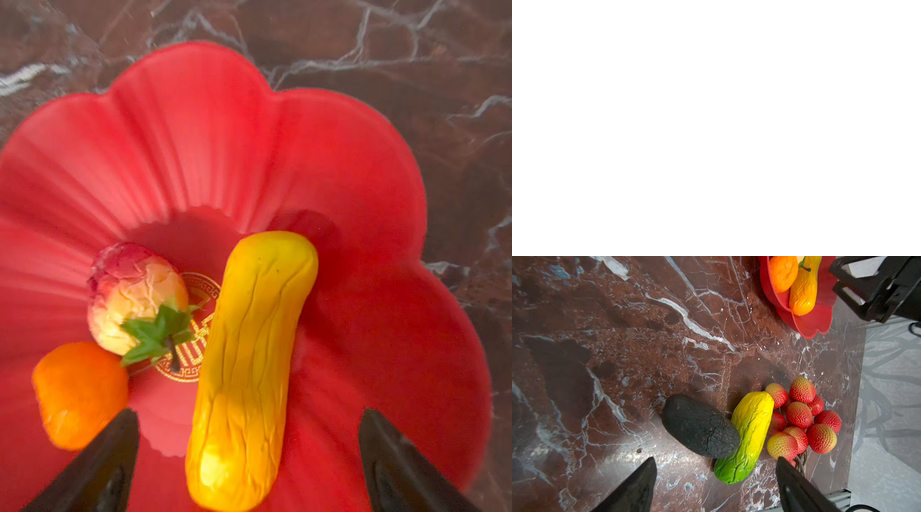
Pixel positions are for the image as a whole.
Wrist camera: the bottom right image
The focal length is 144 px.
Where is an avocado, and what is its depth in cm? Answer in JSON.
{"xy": [700, 429], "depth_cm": 13.3}
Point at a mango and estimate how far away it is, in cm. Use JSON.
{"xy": [748, 433], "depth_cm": 17.6}
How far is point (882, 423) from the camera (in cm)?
58.8
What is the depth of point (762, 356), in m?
0.252
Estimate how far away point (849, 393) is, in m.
0.556
